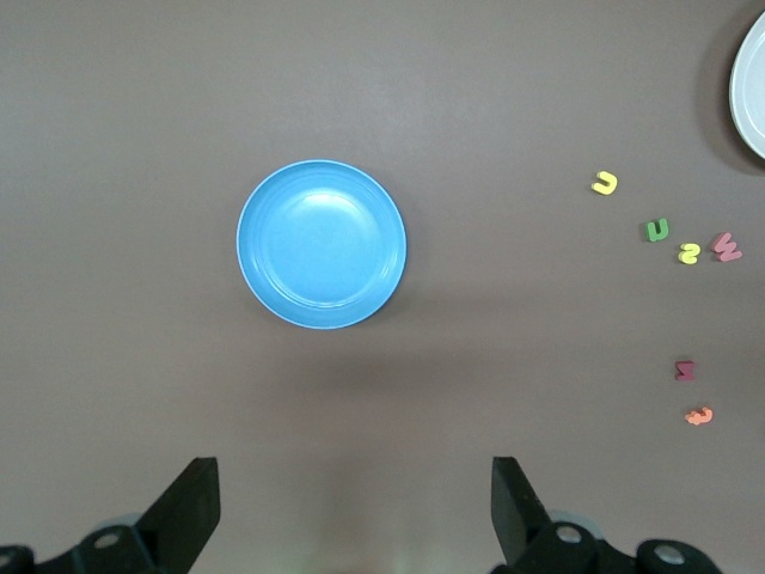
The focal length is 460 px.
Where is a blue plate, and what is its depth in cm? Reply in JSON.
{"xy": [319, 233], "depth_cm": 55.0}
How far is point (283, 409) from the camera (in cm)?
60.5
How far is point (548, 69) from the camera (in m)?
0.516
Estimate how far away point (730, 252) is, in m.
0.552
